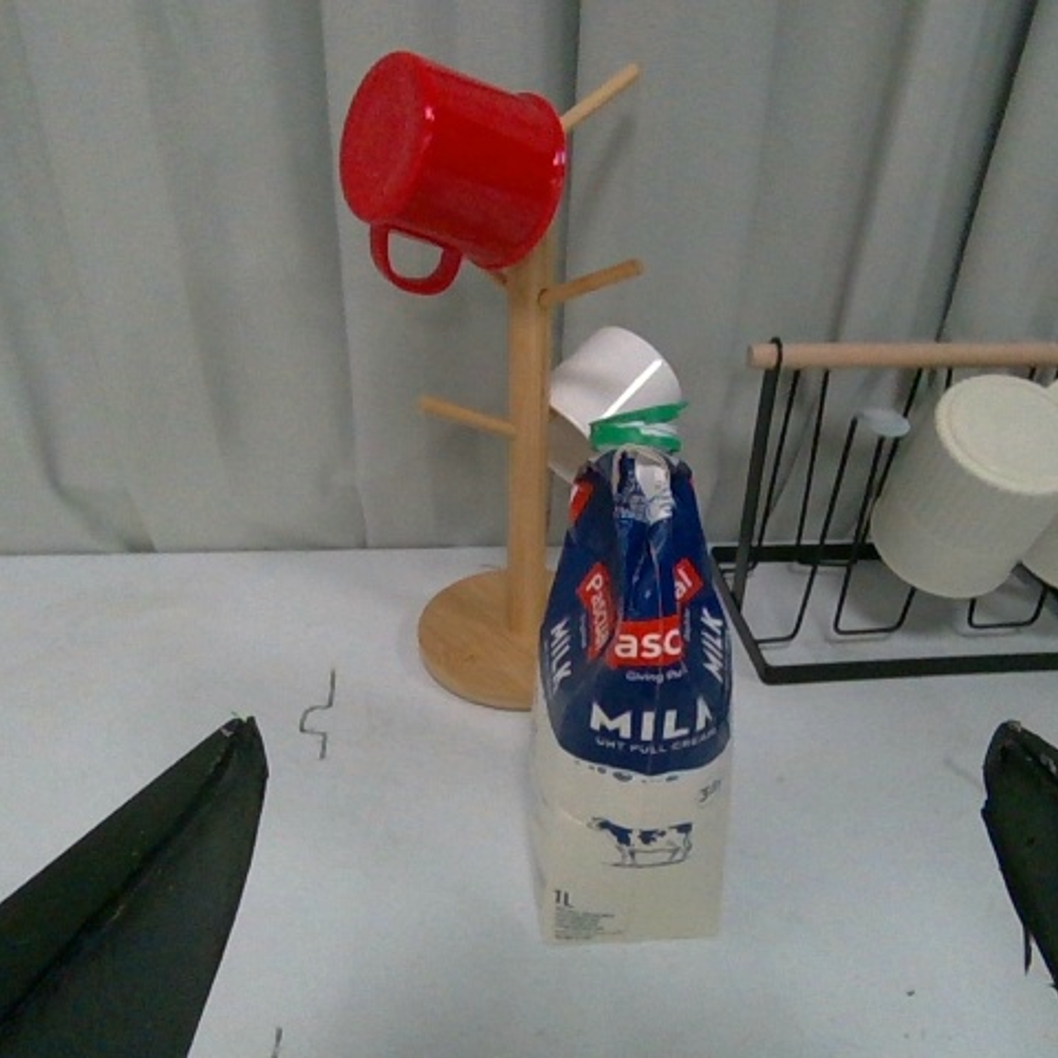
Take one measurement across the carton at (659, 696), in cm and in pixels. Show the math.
True size ≈ 6.8 cm
Edges: (539, 691), (733, 700)
Size in the image = √((733 − 539)² + (700 − 691)²) = 194 px
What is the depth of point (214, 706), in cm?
48.3
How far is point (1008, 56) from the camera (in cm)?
46.0
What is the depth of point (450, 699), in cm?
49.0
